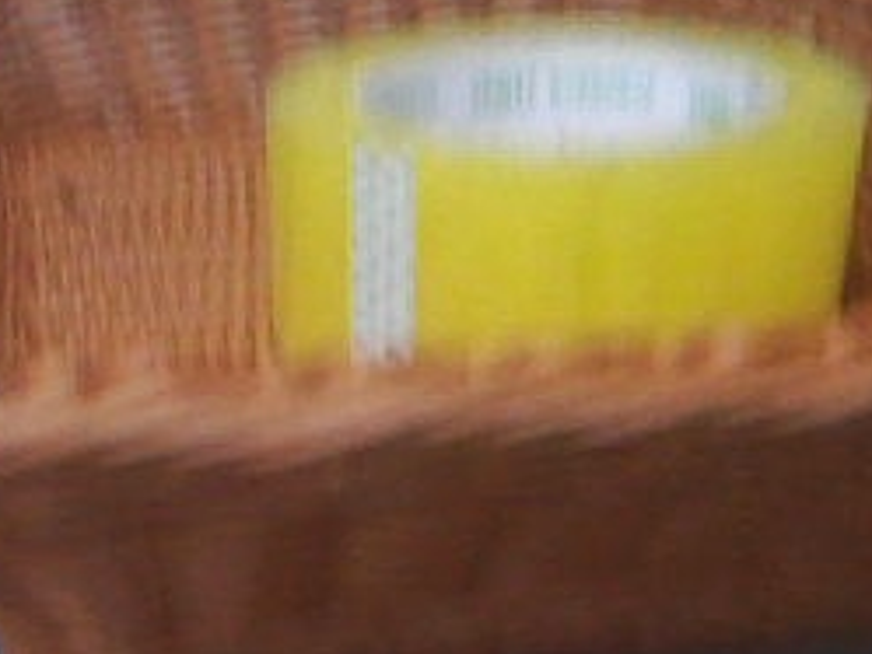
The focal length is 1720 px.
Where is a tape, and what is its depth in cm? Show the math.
Pixel: (569, 190)
Opposite edges: (272, 196), (856, 178)
Apparent size = sqrt((856 - 272)^2 + (196 - 178)^2) = 584 px
True size: about 10.1 cm
Distance = focal length * true size / apparent size = 1720 * 10.1 / 584 = 29.7 cm
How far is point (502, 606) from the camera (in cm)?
23.7
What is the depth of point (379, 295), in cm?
29.8
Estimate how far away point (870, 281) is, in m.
0.347
